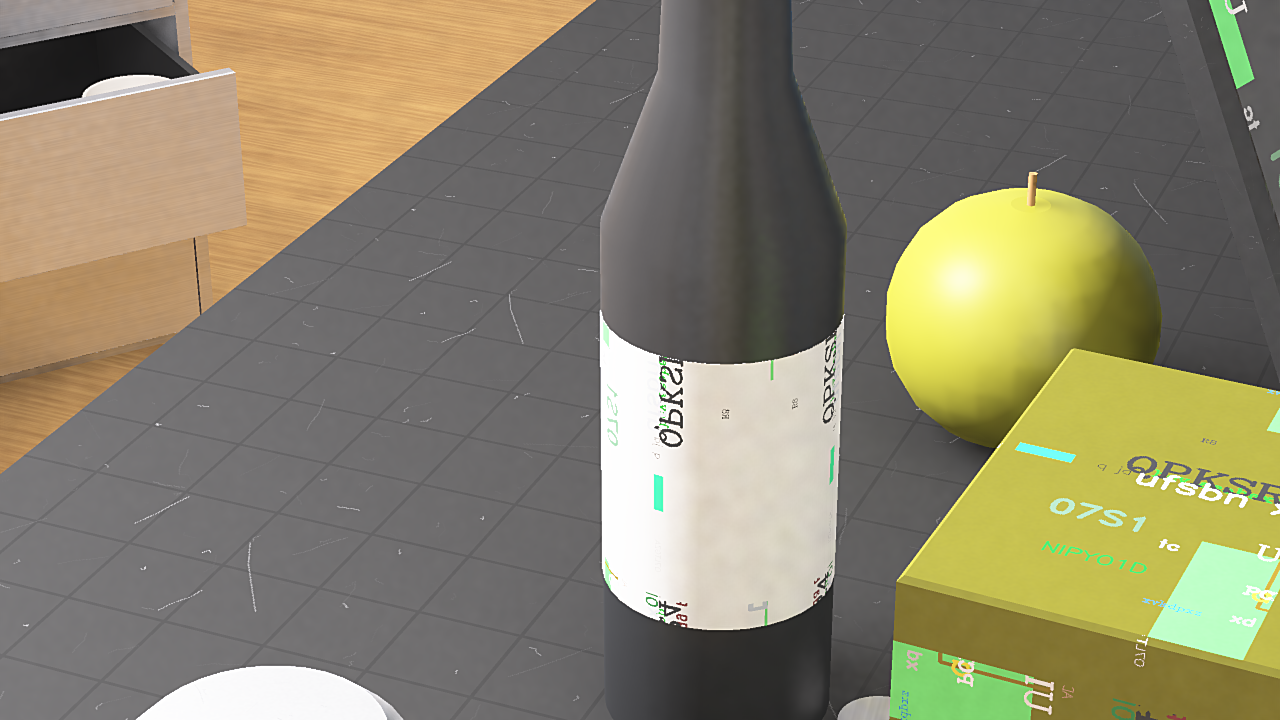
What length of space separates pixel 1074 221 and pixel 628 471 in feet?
0.669

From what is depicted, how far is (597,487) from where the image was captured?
807 mm

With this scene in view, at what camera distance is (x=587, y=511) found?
794 mm

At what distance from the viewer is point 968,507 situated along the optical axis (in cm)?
37.1

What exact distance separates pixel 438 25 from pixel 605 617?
251.0 centimetres

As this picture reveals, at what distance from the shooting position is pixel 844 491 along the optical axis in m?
0.804

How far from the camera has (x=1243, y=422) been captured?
392 millimetres

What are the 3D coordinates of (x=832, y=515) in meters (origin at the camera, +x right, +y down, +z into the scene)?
(0.049, 0.039, 0.673)

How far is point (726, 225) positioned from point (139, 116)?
1609 millimetres

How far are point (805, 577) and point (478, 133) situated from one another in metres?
0.421

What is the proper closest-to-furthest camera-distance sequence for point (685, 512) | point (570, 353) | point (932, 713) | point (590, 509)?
point (932, 713) → point (685, 512) → point (590, 509) → point (570, 353)

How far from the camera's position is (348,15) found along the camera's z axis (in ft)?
10.431

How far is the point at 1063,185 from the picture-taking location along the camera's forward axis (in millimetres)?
1005

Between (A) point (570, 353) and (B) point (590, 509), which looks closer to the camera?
(B) point (590, 509)

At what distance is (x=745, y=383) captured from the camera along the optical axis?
63.4 centimetres

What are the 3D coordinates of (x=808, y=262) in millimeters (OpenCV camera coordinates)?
(40, -23, 626)

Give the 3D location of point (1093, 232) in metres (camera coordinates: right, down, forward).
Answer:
(0.135, -0.038, 0.794)

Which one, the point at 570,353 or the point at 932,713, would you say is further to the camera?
the point at 570,353

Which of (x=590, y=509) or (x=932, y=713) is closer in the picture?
(x=932, y=713)

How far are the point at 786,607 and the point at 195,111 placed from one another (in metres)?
1.592

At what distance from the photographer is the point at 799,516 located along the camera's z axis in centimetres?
65.8

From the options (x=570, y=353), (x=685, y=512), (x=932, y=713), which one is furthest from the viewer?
(x=570, y=353)

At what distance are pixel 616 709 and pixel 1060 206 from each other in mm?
218
